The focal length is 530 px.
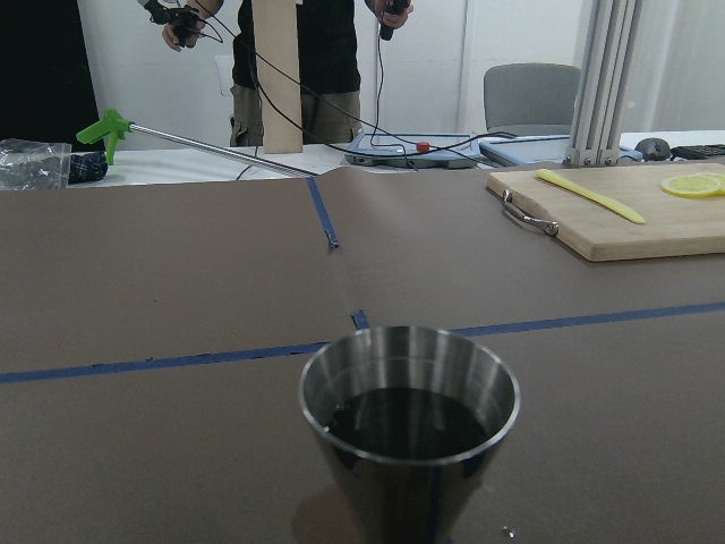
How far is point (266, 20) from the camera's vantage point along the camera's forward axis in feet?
3.749

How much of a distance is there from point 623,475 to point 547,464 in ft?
0.111

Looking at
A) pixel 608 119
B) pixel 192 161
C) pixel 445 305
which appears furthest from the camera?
pixel 192 161

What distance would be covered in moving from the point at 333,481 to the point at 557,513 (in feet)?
0.324

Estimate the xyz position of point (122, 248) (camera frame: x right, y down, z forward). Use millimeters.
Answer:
(-221, -24, 485)

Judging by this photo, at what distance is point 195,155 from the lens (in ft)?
4.060

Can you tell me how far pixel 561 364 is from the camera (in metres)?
0.323

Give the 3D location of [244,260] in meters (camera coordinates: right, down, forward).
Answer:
(-0.104, -0.013, 0.462)

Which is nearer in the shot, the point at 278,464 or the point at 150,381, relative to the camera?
the point at 278,464

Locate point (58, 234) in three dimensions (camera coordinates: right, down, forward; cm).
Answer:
(-29.9, -4.0, 51.6)

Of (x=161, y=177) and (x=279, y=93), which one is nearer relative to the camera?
(x=161, y=177)

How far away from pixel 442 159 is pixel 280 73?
419mm

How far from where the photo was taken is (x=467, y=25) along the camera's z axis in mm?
2459

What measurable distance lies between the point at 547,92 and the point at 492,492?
228.1 cm

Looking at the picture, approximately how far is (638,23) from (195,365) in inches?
26.28

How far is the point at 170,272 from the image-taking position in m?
0.438

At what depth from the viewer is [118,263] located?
0.454m

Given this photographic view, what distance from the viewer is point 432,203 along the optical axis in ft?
1.980

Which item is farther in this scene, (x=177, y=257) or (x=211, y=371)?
(x=177, y=257)

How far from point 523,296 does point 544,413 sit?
13.4 centimetres

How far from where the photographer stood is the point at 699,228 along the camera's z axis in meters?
0.483

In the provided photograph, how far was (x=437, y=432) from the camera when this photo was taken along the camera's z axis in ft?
0.547

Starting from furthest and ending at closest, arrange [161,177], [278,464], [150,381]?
[161,177]
[150,381]
[278,464]
